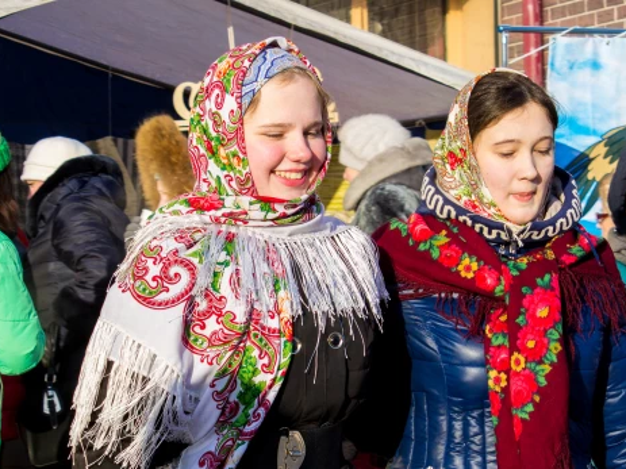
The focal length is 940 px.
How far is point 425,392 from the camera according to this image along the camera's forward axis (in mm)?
2349

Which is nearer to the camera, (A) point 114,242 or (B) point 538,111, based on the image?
(B) point 538,111

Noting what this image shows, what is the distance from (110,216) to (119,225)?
0.06 metres

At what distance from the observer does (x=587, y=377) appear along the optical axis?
2.37m

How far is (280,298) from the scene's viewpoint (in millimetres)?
2066

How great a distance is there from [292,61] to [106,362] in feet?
2.58

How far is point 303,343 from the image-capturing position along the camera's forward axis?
6.82 ft

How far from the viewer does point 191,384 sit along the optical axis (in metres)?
1.94

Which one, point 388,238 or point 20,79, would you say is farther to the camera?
point 20,79

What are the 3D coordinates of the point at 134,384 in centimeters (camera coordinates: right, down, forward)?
(-36, 30, 189)

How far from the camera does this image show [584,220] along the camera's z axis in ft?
15.6

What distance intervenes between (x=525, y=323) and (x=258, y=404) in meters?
0.73

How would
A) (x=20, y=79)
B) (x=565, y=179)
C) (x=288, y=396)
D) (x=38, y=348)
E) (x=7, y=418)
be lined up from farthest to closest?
(x=20, y=79) > (x=7, y=418) > (x=38, y=348) > (x=565, y=179) > (x=288, y=396)

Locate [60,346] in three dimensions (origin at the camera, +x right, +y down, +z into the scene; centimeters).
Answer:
(-114, 50, 422)

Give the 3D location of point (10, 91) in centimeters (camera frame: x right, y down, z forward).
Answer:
(-172, -81, 532)

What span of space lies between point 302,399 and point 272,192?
465 mm

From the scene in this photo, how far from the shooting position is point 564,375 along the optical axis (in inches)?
89.3

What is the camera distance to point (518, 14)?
7.37 meters

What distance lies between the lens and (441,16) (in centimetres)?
885

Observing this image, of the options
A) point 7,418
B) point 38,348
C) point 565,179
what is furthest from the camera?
point 7,418

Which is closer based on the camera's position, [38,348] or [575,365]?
[575,365]

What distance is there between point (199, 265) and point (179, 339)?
17 centimetres

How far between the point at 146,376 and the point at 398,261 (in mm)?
839
